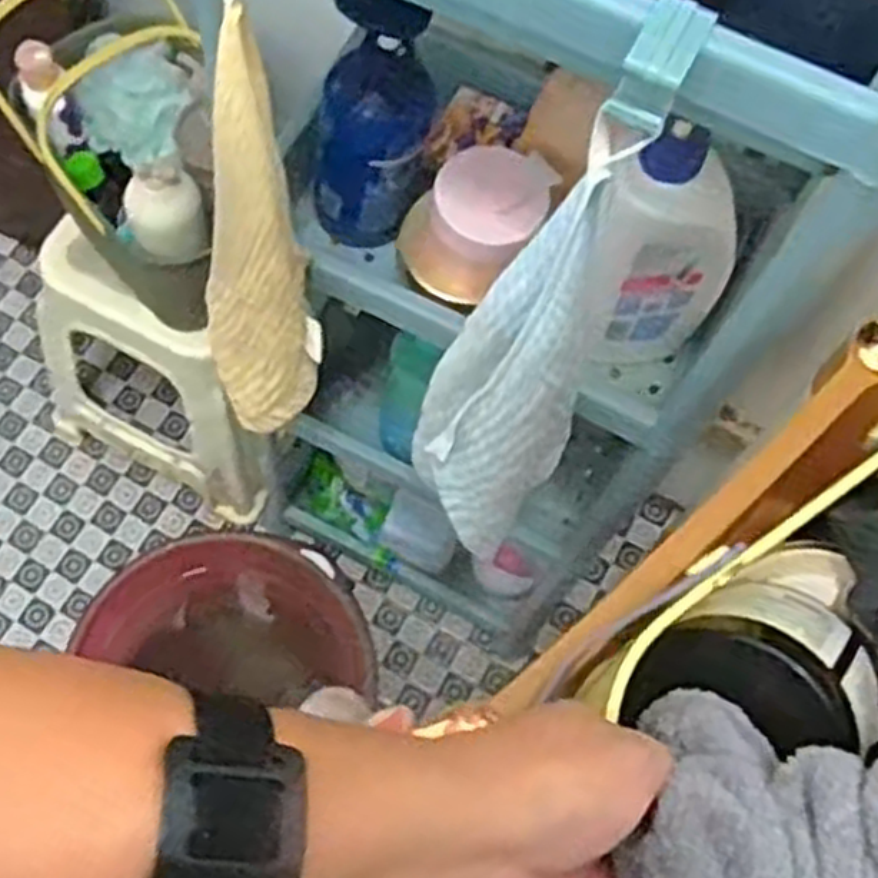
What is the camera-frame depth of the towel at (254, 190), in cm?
66.5
